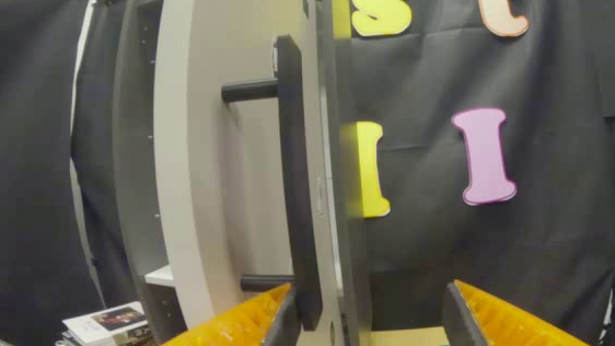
<question>Find the depth of the point at (420, 275). (in millimetres) A rough figure will do.</question>
<answer>909mm</answer>
<question>Using depth, how far is the point at (381, 129) from the point at (218, 202)? (in millimetres) A rough figure will do.</question>
<answer>847mm</answer>
<question>Depth to the point at (218, 202), please. (in millimetres) A rough figure will do.</question>
<answer>137mm</answer>
<question>depth from camera for the point at (361, 68)
(in millimetres) A rough figure will do.</question>
<answer>944mm</answer>
<question>How distant is the point at (484, 251) from the point at (420, 275)? (in millimetres) A rough figure will do.</question>
<answer>193mm</answer>
<question>I'd like to know the distance between the point at (135, 124) and the point at (361, 68). (in millimetres) A rough figure will do.</question>
<answer>642mm</answer>
<question>Which sits in front relative to the camera, the point at (169, 126) or the point at (381, 129)?</question>
<answer>the point at (169, 126)</answer>
<question>Depth estimate for the point at (484, 251), please. (in millimetres) A rough figure will do.</question>
<answer>851mm</answer>
